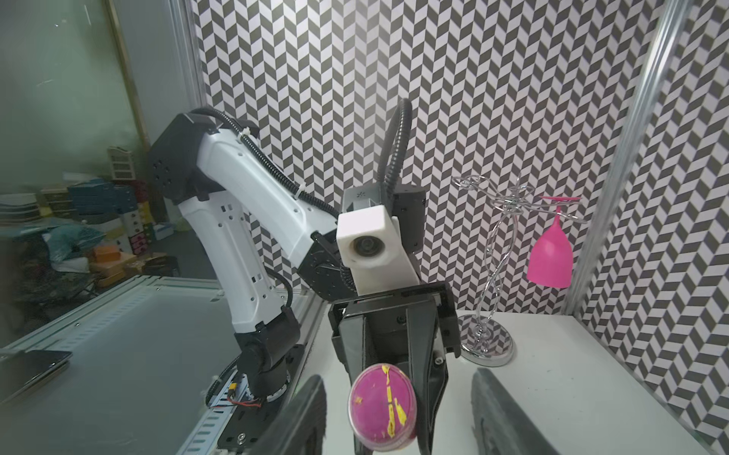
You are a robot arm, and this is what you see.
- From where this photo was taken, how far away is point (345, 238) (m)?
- 0.157 m
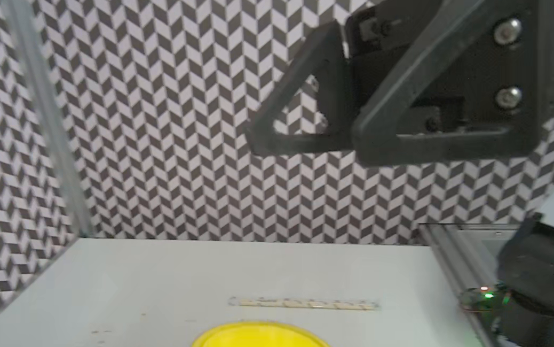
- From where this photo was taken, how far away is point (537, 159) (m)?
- 0.677 m
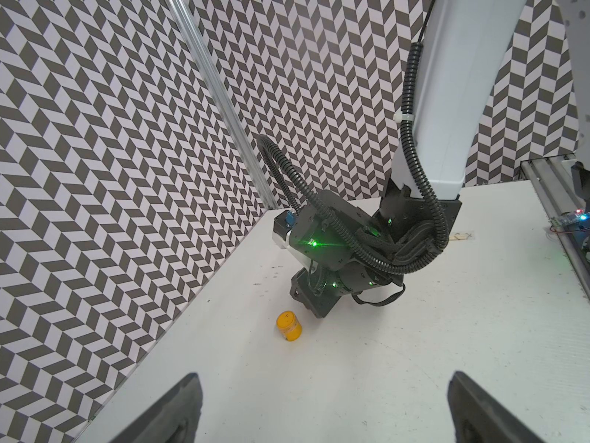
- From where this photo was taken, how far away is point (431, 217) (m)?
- 0.234 m
